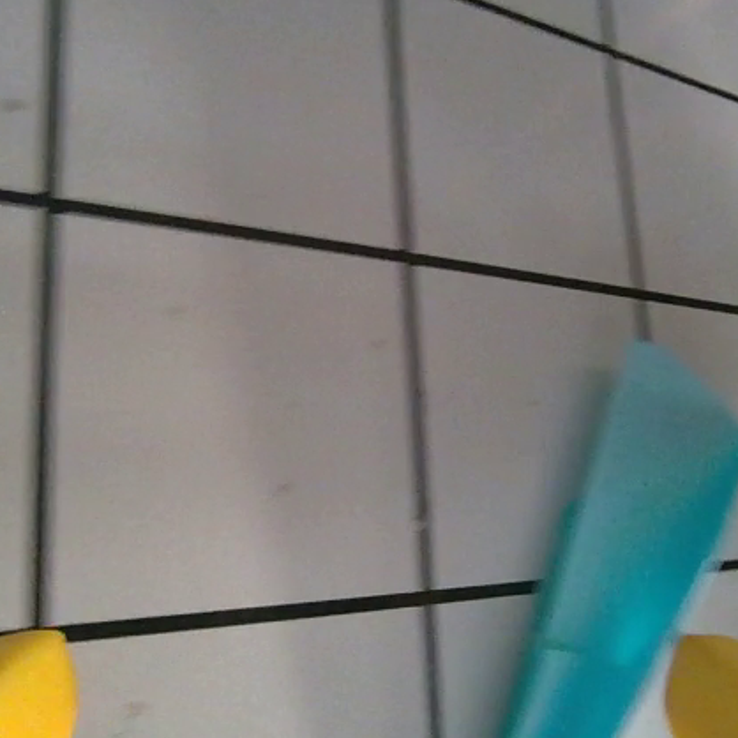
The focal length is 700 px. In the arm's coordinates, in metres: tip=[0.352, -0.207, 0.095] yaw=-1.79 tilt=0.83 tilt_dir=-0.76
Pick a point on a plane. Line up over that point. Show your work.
Plane: pixel (627, 569)
Spot straight below the gripper: (194, 626)
Error right in the image ≈ 0.142 m
Error up in the image ≈ 0.014 m
Image right, in the arm's axes = (cos(yaw), sin(yaw)) = (cos(-1.79), sin(-1.79)) = (-0.217, -0.976)
Image up, in the arm's axes = (-sin(yaw), cos(yaw)) = (0.976, -0.217)
Move = error right * image right + error up * image up = 0.142 * (-0.217, -0.976) + 0.014 * (0.976, -0.217) = (-0.017, -0.142) m
Target = tip + move = (0.352, -0.207) + (-0.017, -0.142) = (0.335, -0.349) m
Length of the move = sqrt((-0.017)^2 + (-0.142)^2) = 0.143 m
Lined up before the move (within 0.02 m)? 0.143 >= 0.02, so no
